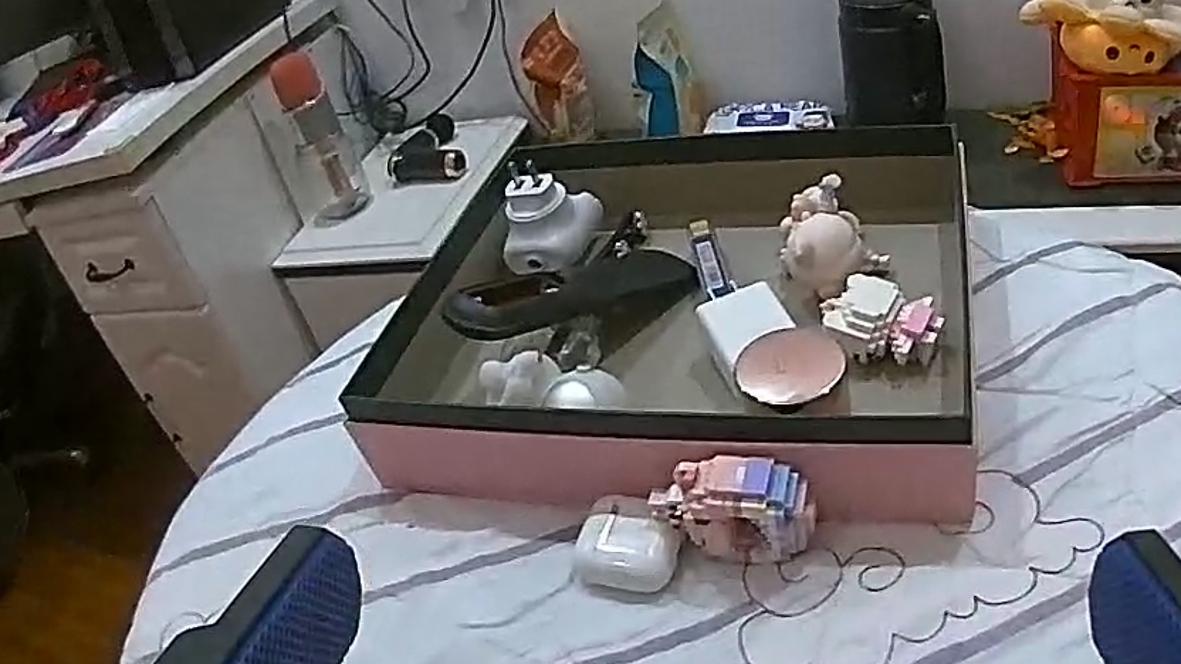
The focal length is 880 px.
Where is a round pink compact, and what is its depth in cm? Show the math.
Location: (787, 365)
Opposite edges: (733, 367), (845, 367)
Apparent size = 845 - 733 = 112 px
Physical size ≈ 4.6 cm
Distance = focal length * physical size / apparent size = 880 * 4.6 / 112 = 36.1 cm
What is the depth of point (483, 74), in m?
1.391
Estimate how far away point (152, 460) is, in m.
1.554
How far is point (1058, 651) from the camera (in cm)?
28.3
